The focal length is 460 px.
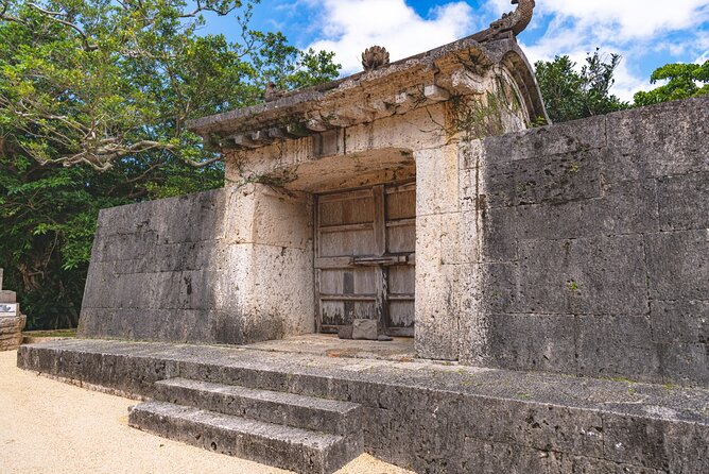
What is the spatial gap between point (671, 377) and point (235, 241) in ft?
14.8

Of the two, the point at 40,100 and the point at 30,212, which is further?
the point at 30,212

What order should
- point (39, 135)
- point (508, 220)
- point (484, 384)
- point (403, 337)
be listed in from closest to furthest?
1. point (484, 384)
2. point (508, 220)
3. point (403, 337)
4. point (39, 135)

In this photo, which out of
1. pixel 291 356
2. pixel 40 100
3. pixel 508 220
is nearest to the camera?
pixel 508 220

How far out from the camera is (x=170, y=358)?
4684mm

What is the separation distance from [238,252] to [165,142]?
5.90 meters

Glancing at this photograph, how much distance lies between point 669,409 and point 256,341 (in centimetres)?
429

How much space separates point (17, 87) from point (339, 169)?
710 cm

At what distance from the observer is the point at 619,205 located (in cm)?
328

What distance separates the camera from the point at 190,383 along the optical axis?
4234 mm

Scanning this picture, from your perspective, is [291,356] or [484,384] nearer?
[484,384]

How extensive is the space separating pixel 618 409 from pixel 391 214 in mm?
3878

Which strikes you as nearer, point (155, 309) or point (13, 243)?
point (155, 309)

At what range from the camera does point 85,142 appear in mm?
9789

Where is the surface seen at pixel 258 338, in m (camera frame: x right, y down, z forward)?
(-1.17, 1.24, 5.66)

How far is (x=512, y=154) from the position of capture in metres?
3.82

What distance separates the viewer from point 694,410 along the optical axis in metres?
2.39

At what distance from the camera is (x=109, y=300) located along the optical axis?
274 inches

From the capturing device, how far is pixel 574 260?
341cm

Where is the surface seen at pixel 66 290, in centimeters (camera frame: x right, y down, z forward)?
(-803, 149, 1294)

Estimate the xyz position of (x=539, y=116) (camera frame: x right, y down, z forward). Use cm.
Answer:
(236, -153, 591)

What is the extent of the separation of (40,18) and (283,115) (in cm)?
1031

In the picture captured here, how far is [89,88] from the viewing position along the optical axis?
8898 millimetres
